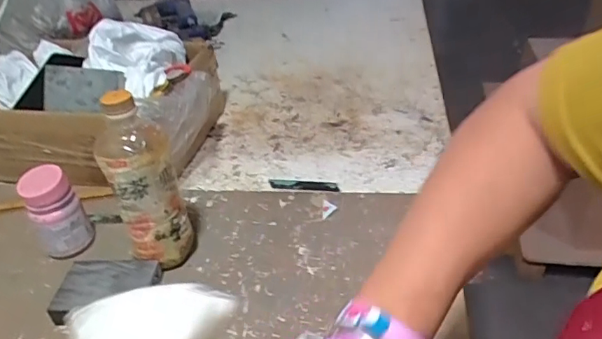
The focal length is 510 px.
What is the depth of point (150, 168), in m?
0.503
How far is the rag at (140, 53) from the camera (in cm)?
73.0
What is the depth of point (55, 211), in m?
0.562
